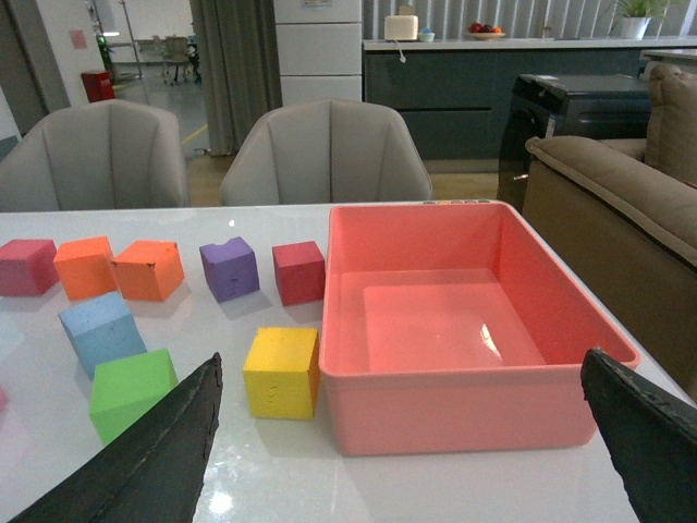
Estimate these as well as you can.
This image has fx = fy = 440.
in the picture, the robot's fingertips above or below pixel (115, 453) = above
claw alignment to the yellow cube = 6.7 cm to the left, then 20.1 cm down
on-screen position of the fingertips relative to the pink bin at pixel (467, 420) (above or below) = above
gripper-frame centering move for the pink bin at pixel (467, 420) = 8.7 cm to the right, then 21.2 cm down
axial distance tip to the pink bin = 16.4 cm
